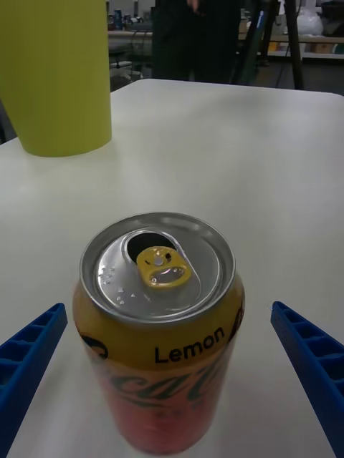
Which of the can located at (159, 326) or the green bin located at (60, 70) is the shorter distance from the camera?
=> The can.
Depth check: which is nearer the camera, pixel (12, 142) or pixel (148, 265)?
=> Pixel (148, 265).
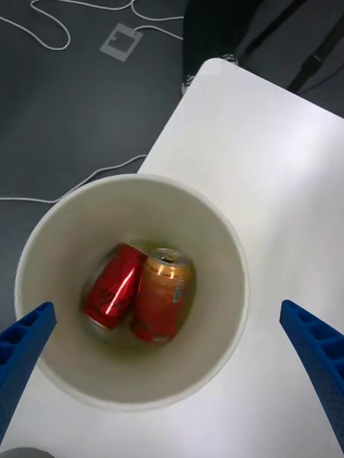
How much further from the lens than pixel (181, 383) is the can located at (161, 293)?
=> 12.4 centimetres.
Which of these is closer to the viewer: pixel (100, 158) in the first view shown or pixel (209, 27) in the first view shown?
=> Pixel (100, 158) in the first view shown.
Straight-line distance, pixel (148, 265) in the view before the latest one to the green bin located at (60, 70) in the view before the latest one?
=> 38.9 centimetres.
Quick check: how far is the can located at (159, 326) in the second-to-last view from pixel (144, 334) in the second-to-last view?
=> 0.6 centimetres.
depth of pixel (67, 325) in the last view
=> 33.7 centimetres.
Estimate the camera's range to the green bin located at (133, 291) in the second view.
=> 42.3 centimetres.
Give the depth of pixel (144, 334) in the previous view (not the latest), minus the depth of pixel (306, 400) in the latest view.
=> -40.0 centimetres.
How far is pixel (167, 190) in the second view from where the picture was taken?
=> 31.0 centimetres.
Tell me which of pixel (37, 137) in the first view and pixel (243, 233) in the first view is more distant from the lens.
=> Pixel (37, 137) in the first view.
